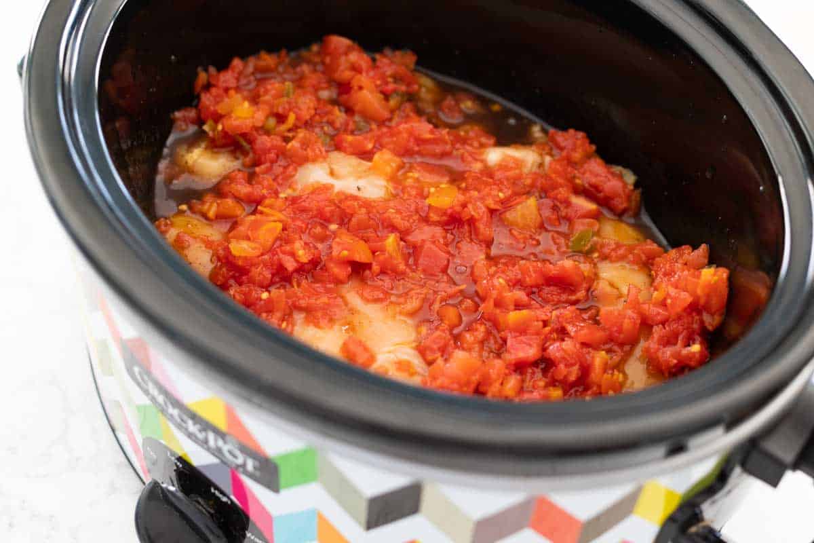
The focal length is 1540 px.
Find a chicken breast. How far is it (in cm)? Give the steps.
Location: (372, 333)
Edge pixels: (296, 315), (426, 364)
Span in the image = sqrt((426 - 296)^2 + (364 - 315)^2) = 139 px
Physical span ≈ 5.5 cm
Depth = focal length * physical span / span in the image = 1540 * 5.5 / 139 = 60.9 cm
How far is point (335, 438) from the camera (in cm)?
49.5
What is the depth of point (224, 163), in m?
0.686
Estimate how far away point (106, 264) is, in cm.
51.0
